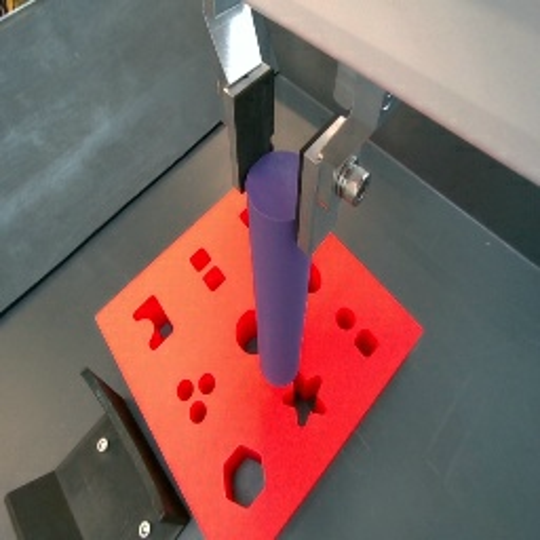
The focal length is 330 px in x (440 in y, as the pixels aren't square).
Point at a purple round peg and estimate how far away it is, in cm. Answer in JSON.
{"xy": [279, 266], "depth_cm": 15.8}
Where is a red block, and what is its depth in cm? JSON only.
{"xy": [180, 332], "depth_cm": 32.1}
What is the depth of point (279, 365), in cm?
22.8
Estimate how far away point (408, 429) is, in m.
0.319
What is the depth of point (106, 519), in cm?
29.9
